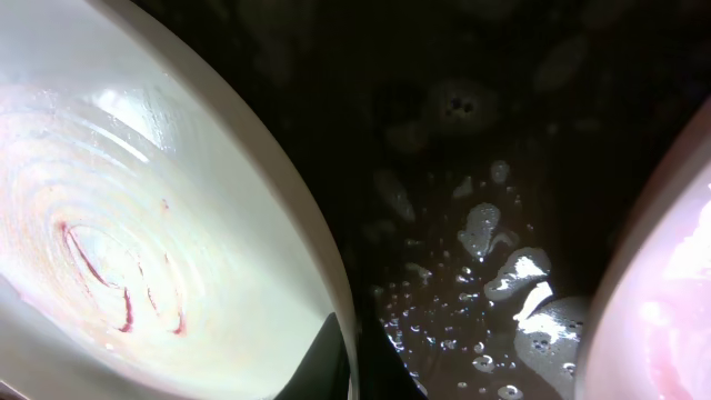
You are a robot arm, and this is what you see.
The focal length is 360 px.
Say how far the spot at (633, 247) is from the spot at (51, 357). Use cm.
Answer:
22.0 cm.
Say how far the spot at (70, 230) is from the spot at (444, 167). Use cm.
Answer:
12.2 cm.
Say how far the spot at (466, 47) is from the spot at (456, 76). Use cm.
Answer:
0.5 cm.
